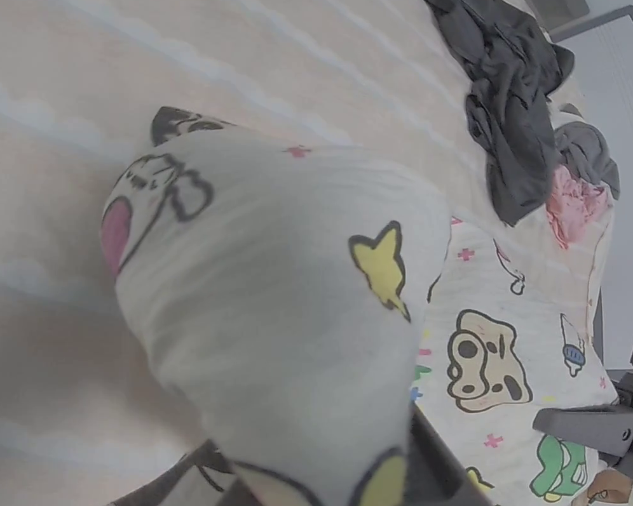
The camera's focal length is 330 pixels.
From the camera's point of view, which is nearer: the point at x=561, y=179 or the point at x=133, y=149? Answer in a sentence. Answer: The point at x=561, y=179 and the point at x=133, y=149 differ in depth, and the closer of them is the point at x=133, y=149.
What's the depth to the point at x=166, y=85? No need to be exact. Answer in a sentence. Answer: The picture puts the point at x=166, y=85 at a depth of 7 in.
camera to the point at x=611, y=322 distance pls
No need to be exact. Answer in a sentence. Answer: The distance between the lens and the point at x=611, y=322 is 32 in.
